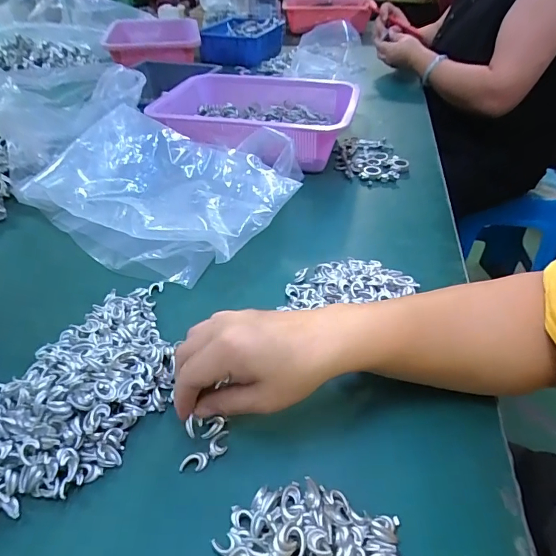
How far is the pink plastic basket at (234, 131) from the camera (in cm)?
65.2
